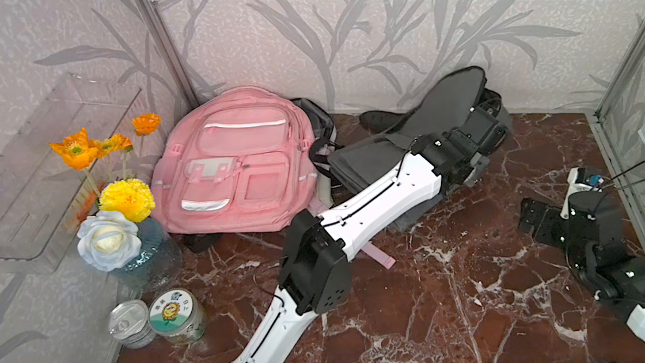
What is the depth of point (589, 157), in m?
1.14
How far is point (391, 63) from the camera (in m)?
1.15
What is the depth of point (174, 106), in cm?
115.4
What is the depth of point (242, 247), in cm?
96.9
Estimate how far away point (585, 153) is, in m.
1.15
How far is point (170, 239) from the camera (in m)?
0.93
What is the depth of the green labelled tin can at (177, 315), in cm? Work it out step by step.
Edge pixels: (177, 287), (177, 343)
Actual size ≈ 9.9 cm
Size in pixels = 343 − 287 = 56 px
Focal length ≈ 420 px
Depth = focal length × actual size / size in pixels = 420 × 9.9 / 56 = 74.2 cm
